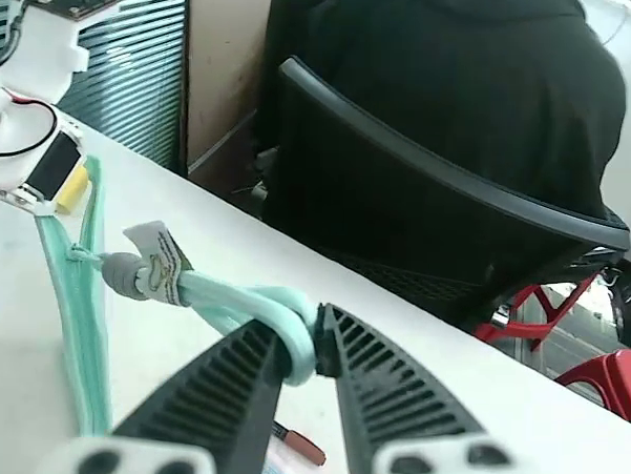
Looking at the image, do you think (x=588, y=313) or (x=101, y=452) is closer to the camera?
(x=101, y=452)

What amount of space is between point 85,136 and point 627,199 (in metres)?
2.259

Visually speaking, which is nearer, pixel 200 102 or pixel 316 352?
pixel 316 352

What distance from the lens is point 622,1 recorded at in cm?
160.4

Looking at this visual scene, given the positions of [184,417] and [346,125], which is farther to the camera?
[346,125]

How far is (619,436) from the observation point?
0.560m

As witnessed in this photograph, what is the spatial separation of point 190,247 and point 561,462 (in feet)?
1.571

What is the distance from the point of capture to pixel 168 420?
0.290ft

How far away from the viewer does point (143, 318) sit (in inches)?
18.87

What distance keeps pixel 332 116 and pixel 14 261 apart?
358 mm

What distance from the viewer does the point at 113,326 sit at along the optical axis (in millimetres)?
464

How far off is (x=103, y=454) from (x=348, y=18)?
0.761 m

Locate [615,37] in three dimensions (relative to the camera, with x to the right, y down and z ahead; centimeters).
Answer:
(108.9, -72.4, 167.7)

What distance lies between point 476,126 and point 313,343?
0.609m

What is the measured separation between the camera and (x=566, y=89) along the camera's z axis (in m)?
0.650

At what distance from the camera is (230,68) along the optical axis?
1.461 metres

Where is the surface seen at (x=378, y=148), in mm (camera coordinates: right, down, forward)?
(71, -99, 528)

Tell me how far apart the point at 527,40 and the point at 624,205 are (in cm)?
186.8

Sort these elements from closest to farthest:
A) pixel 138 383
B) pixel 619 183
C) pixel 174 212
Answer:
1. pixel 138 383
2. pixel 174 212
3. pixel 619 183

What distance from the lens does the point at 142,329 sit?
47.0cm

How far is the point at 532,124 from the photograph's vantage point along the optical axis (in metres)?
0.653

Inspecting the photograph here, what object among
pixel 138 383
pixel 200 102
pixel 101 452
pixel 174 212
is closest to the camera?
pixel 101 452

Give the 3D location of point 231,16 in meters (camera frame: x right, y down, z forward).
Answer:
(-0.231, -0.608, 1.318)
